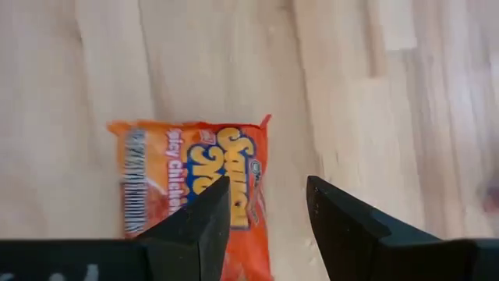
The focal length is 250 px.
**Question:** If the jaws kept going straight ahead, would they pass within 0.04 m of the yellow-and-red packet? (yes/no)
**Answer:** no

**Question:** How far away from the viewer does the yellow-and-red packet sit? Tell me briefly.
**Answer:** Close to 0.17 m.

